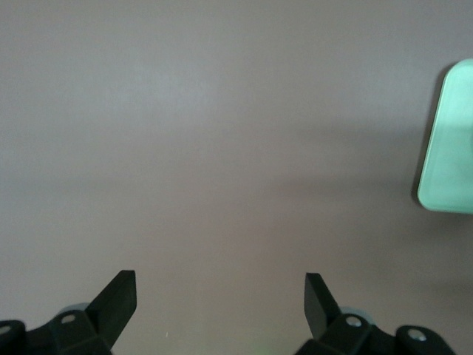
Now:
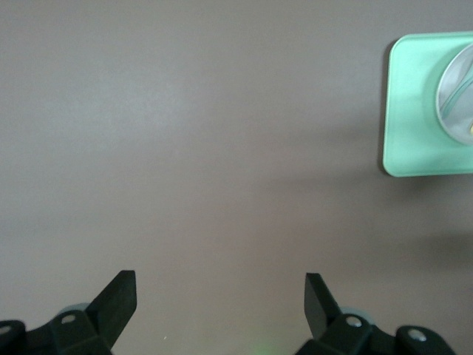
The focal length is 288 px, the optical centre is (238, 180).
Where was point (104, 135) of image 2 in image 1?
[131, 127]
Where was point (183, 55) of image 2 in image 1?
[222, 54]
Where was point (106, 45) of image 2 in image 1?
[145, 35]
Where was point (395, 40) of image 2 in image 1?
[453, 63]
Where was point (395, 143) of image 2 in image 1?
[433, 174]
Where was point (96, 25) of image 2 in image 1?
[137, 13]
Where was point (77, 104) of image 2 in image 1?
[109, 92]
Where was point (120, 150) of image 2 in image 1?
[146, 144]
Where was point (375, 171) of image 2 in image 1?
[406, 198]
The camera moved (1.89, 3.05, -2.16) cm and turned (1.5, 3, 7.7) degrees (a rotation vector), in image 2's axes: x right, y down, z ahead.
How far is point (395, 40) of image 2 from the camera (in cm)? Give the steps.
Match in image 1: (453, 63)
Lens distortion: small
Without the rotation = (453, 63) rotated by (-1.5, -3, -7.7) degrees = (412, 50)
Parallax in x = 412 - 395 = 17 px
Pixels from centre = 412 - 238 = 174 px
Depth = (focal length * move right - pixels from centre * move ahead) / parallax = (288 * 1.89 - 174 * (-2.16)) / 17 = (544.32 - (-375.84)) / 17 = 920.16 / 17 = 54.1 cm
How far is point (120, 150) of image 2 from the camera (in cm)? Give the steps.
Match in image 1: (146, 144)
Lens distortion: small
Without the rotation = (146, 144) rotated by (-1.5, -3, -7.7) degrees = (126, 165)
Parallax in y = 165 - 150 = 15 px
Pixels from centre = 165 - 180 = -15 px
Depth = (focal length * move down - pixels from centre * move ahead) / parallax = (288 * 3.05 - (-15) * (-2.16)) / 15 = (878.4 - 32.4) / 15 = 846 / 15 = 56.4 cm
